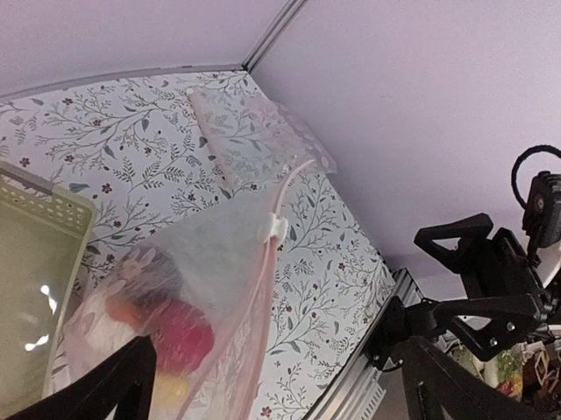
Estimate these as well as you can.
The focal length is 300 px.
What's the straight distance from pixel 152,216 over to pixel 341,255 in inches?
15.8
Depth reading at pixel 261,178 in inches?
23.9
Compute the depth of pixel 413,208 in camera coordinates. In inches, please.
27.0
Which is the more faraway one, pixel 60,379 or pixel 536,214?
pixel 60,379
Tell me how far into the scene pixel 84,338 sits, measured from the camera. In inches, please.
11.0
